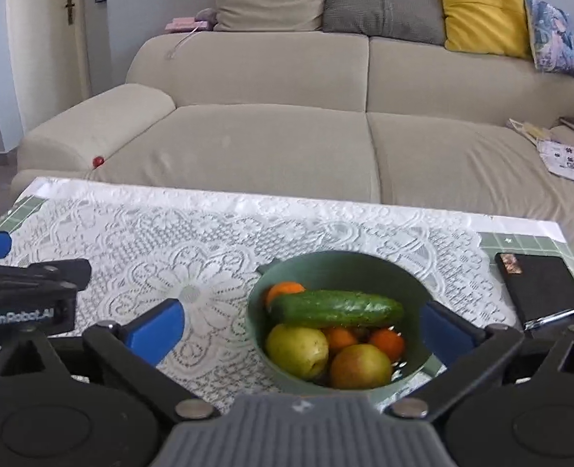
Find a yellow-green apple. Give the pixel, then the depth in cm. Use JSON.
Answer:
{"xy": [297, 349], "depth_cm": 34.7}

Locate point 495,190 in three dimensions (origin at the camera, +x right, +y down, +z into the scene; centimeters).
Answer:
(48.1, -9.6, 74.8)

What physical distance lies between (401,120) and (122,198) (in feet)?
2.862

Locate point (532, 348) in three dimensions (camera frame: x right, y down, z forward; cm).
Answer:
(6.1, 3.0, 7.4)

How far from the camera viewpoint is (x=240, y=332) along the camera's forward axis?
43.5 centimetres

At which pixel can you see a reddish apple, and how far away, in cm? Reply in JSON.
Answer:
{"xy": [360, 366], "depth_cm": 32.7}

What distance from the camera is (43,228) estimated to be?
61.0 cm

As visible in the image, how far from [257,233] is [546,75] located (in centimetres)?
135.2

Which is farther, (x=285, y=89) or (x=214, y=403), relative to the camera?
(x=285, y=89)

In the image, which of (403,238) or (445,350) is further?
(403,238)

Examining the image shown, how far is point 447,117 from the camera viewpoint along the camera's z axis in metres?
1.223

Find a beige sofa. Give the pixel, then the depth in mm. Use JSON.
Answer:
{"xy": [260, 141], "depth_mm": 943}

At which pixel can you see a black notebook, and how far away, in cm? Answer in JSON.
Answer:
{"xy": [548, 292], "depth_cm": 44.7}

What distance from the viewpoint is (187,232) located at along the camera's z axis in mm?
614

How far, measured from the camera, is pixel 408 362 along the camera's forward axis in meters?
0.368

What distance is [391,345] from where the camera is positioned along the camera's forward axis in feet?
1.217

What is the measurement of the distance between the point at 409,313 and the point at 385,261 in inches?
2.66

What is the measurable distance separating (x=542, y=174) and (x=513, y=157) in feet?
0.339

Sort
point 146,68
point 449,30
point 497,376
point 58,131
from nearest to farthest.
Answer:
point 497,376 → point 58,131 → point 449,30 → point 146,68

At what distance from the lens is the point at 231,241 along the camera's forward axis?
1.942 feet

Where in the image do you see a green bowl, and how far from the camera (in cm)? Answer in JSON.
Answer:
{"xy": [333, 261], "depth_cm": 43.8}

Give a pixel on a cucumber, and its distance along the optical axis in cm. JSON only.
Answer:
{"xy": [338, 310], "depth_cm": 36.2}

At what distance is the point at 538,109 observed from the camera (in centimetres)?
115.1
